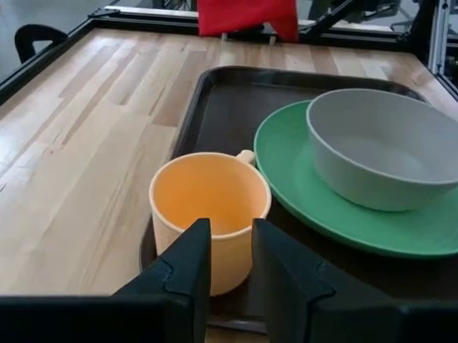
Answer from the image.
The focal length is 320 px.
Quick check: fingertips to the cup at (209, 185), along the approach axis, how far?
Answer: Approx. 15.6 cm
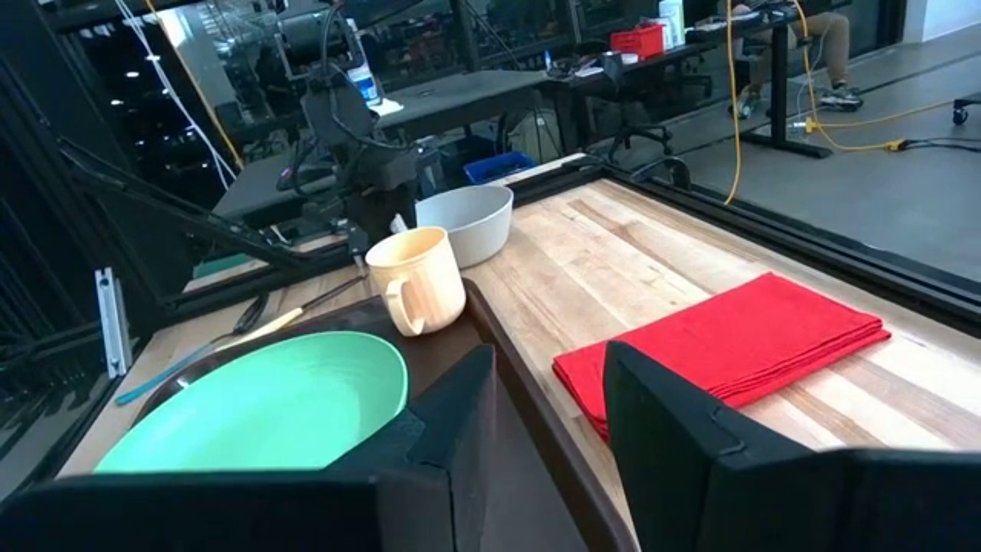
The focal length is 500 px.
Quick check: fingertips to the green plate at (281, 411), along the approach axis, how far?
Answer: Approx. 28.6 cm
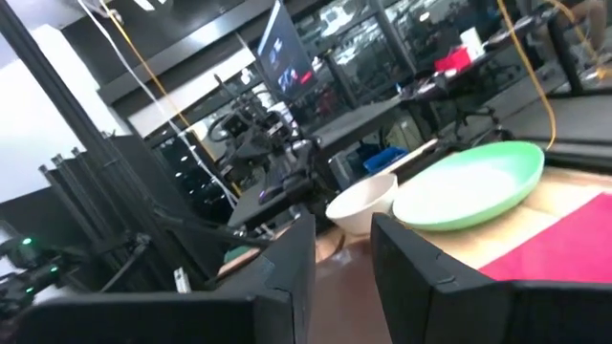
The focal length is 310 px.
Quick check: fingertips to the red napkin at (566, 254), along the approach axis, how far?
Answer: Approx. 17.7 cm
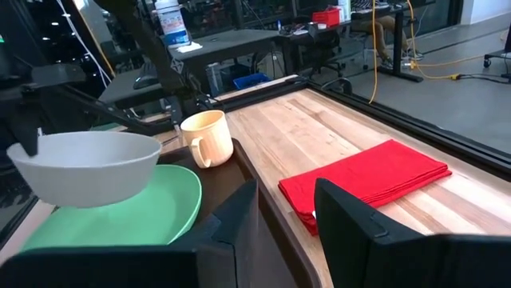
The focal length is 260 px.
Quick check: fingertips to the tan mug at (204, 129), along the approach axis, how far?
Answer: Approx. 34.5 cm
